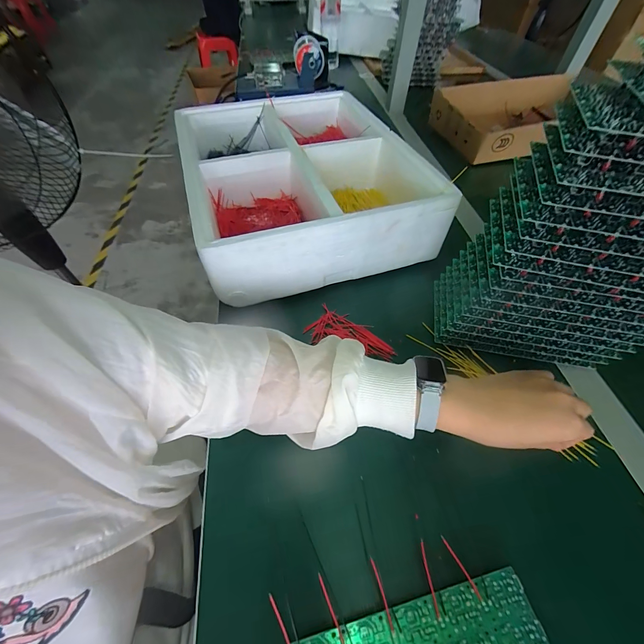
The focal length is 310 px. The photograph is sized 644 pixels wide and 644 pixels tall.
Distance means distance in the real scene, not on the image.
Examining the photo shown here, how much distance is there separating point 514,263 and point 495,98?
2.429 ft

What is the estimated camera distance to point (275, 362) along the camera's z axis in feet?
0.906

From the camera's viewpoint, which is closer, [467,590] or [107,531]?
[107,531]

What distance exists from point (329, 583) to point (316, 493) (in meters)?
0.064

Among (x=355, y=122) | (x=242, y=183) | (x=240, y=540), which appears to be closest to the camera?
(x=240, y=540)

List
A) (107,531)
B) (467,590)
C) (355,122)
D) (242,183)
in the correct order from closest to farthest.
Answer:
(107,531), (467,590), (242,183), (355,122)

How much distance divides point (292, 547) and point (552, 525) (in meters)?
0.232

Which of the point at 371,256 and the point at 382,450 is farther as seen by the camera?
the point at 371,256

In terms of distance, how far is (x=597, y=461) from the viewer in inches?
11.60

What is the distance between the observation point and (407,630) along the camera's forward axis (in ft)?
0.707

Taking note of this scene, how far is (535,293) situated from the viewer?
28.1cm

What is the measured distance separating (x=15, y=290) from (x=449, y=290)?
1.264ft

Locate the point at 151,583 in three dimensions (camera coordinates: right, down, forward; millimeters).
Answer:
(-161, 248, 289)

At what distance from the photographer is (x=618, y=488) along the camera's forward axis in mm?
282

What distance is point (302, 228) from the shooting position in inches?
13.10

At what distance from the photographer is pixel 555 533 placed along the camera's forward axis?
10.60 inches

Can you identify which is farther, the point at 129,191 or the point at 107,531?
the point at 129,191

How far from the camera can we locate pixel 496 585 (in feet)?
0.757

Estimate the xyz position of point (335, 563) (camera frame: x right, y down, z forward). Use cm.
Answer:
(1.1, 19.9, 25.1)

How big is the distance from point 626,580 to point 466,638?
0.148 metres

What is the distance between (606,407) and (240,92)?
943 mm

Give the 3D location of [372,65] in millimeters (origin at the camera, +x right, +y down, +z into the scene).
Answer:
(171, -881, 1048)

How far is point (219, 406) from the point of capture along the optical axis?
0.810 ft
